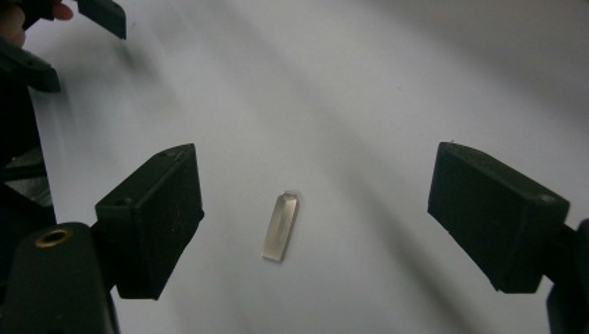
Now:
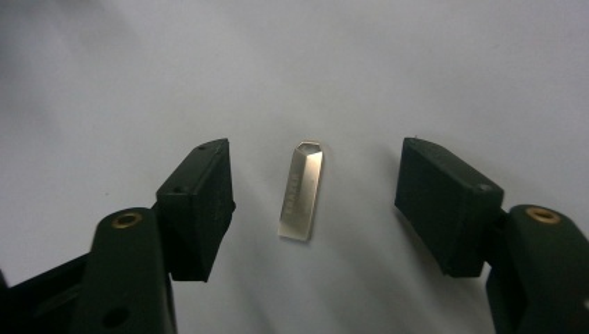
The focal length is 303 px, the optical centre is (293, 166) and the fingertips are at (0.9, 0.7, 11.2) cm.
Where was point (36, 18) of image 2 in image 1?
[115, 89]
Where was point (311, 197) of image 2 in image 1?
[286, 229]
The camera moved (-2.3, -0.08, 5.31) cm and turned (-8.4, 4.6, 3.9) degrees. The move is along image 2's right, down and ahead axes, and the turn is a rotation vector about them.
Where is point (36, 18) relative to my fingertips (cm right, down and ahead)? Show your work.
Match in image 1: (115, 89)
Lens distortion: small
Without the rotation = (115, 89) rotated by (8.4, -4.6, -3.9) degrees = (64, 49)
Shift in y = 49 − 18 = 31 px
Pixels from centre = 49 − 166 = -117 px
Depth = (focal length × move down − pixels from centre × move ahead) / shift = (303 × (-0.08) − (-117) × 5.31) / 31 = (-24.24 − (-621.27)) / 31 = 597.03 / 31 = 19.3 cm
Right of the camera = (x − centre x) × depth / focal length = (36 − 293) × 19.3 / 303 = -16.4 cm
Down from the camera = (y − centre y) × depth / focal length = (18 − 166) × 19.3 / 303 = -9.4 cm
From the fingertips = (right, down, depth) − fingertips = (-16.4, -9.4, 19.3) − (0.9, 0.7, 11.2) = (-17.3, -10.1, 8.1) cm
Between the fingers? no
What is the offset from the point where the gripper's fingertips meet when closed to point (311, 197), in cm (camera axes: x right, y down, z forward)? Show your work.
Match in image 1: (286, 229)
Lens distortion: small
Without the rotation = (286, 229) rotated by (8.4, -4.6, -3.9) degrees = (265, 185)
Shift in x = 265 − 311 = -46 px
Pixels from centre = 265 − 293 = -28 px
Depth = (focal length × move right − pixels from centre × move ahead) / shift = (303 × (-2.3) − (-28) × 5.31) / (-46) = (-696.9 − (-148.68)) / (-46) = -548.22 / (-46) = 11.9 cm
Right of the camera = (x − centre x) × depth / focal length = (311 − 293) × 11.9 / 303 = 0.7 cm
Down from the camera = (y − centre y) × depth / focal length = (197 − 166) × 11.9 / 303 = 1.2 cm
From the fingertips = (right, down, depth) − fingertips = (0.7, 1.2, 11.9) − (0.9, 0.7, 11.2) = (-0.2, 0.5, 0.7) cm
Between the fingers? yes
